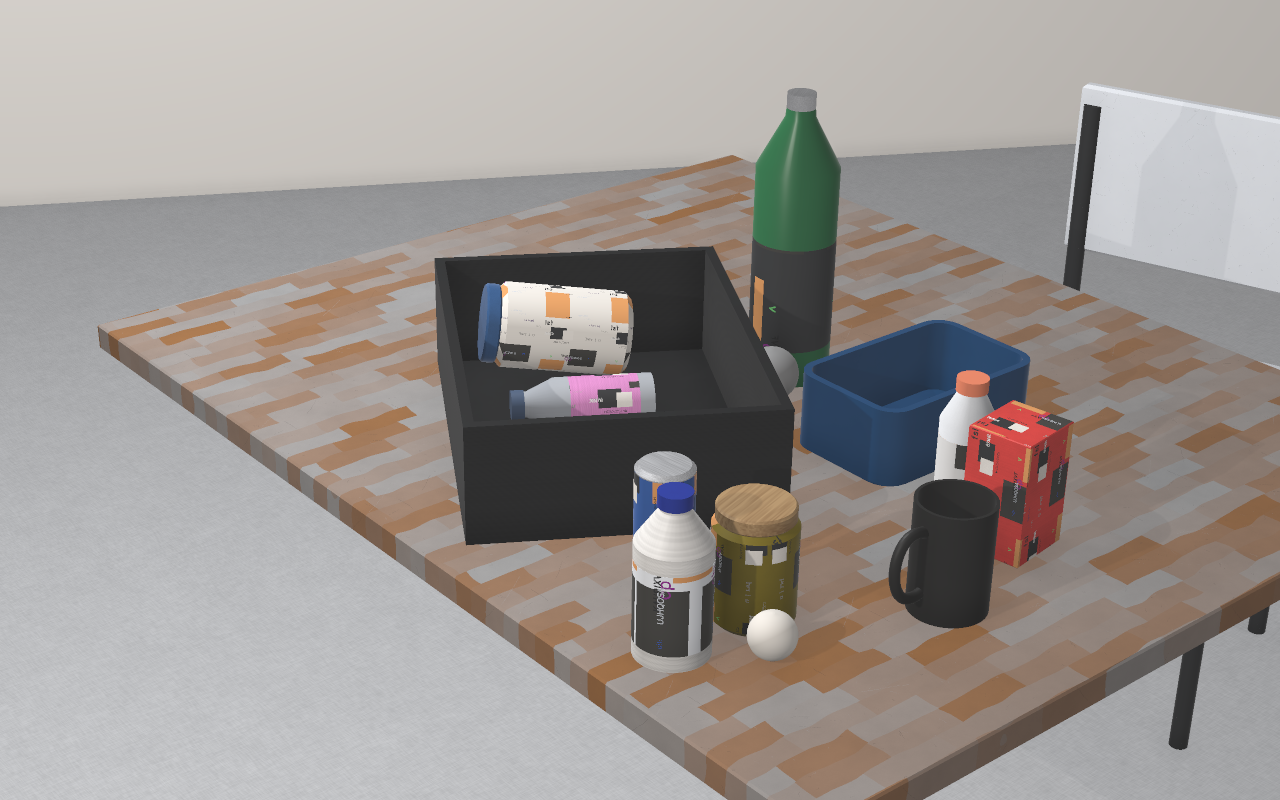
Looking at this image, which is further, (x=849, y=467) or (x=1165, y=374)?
(x=1165, y=374)

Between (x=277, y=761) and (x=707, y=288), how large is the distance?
3.832ft

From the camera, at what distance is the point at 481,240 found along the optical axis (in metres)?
2.510

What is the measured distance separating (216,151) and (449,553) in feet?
11.089

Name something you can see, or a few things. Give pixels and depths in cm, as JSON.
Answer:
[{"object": "bin", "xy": [895, 384], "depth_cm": 210.1}]

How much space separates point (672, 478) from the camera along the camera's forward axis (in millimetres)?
1677

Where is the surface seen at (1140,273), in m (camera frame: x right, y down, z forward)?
(1.158, -0.293, 4.672)

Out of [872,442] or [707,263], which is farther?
[707,263]

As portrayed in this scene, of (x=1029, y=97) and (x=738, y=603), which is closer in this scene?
(x=738, y=603)

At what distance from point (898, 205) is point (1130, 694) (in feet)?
7.037

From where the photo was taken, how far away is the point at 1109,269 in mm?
4691

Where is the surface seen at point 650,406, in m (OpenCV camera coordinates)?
(0.011, 0.007, 2.025)

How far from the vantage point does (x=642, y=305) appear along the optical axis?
218.7 cm

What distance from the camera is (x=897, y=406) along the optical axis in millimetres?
2100

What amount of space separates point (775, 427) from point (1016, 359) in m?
0.340

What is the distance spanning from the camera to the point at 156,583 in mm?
3375

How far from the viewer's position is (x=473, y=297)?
2.153 metres

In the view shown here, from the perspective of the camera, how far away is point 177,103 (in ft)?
16.159
